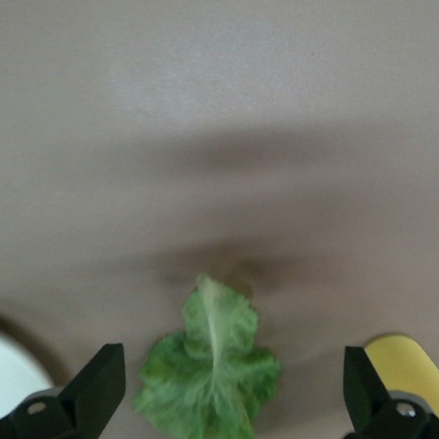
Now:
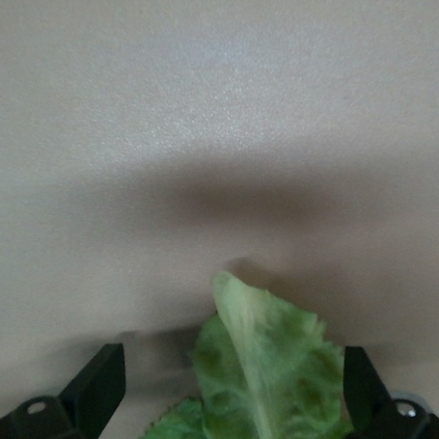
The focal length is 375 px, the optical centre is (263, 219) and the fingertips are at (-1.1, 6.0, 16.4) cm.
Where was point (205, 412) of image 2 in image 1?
[186, 339]
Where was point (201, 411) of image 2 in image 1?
[183, 338]
